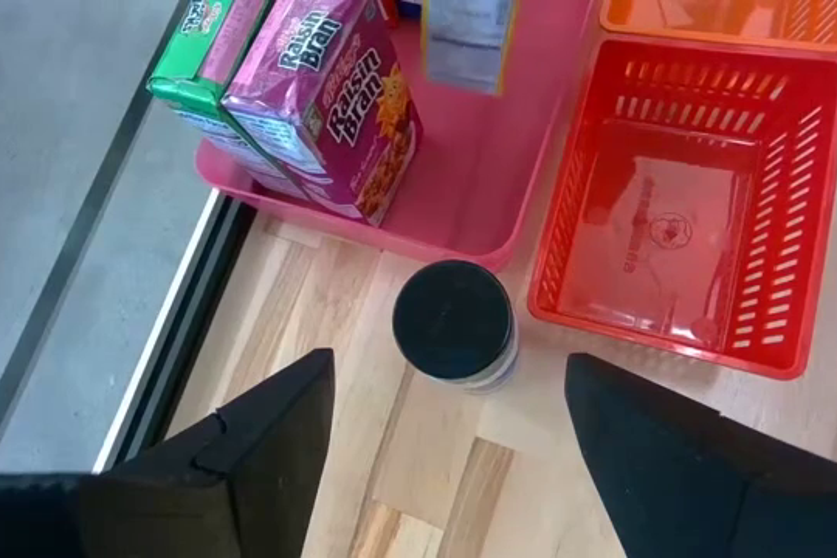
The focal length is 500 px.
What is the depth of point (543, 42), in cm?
32.6
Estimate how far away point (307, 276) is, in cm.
32.2
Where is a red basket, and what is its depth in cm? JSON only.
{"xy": [685, 234], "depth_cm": 27.5}
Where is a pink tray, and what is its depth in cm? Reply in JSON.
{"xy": [465, 191], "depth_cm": 31.3}
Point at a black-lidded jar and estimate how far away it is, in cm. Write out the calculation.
Pixel: (454, 326)
Edge pixels: (438, 380), (478, 266)
Apparent size = sqrt((478 - 438)^2 + (380 - 266)^2) = 121 px
Physical size ≈ 4.4 cm
Depth = focal length * physical size / apparent size = 500 * 4.4 / 121 = 18.2 cm
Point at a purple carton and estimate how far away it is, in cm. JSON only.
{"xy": [316, 98], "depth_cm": 21.0}
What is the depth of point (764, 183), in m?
0.263
